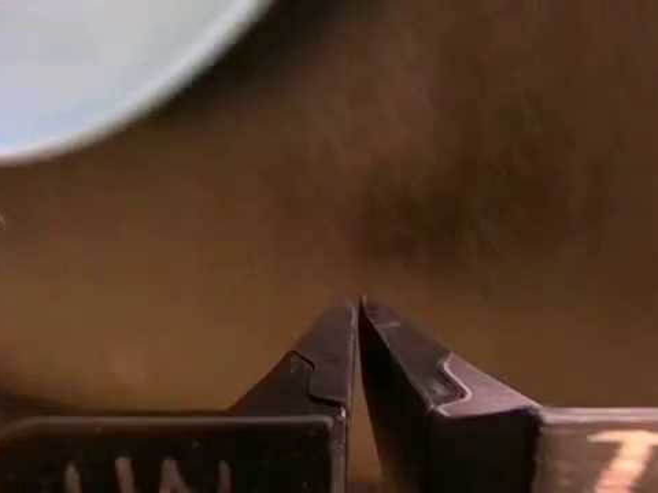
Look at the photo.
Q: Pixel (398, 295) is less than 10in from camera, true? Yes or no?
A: Yes
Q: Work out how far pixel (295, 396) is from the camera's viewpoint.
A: 2.4in
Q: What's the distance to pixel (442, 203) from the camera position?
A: 4.9in
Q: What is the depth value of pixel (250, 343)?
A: 6.0in
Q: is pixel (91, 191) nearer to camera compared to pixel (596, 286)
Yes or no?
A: No
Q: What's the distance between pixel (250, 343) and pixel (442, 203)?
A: 3.1in
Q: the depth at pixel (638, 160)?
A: 4.3in
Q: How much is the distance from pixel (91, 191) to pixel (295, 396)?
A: 5.2in
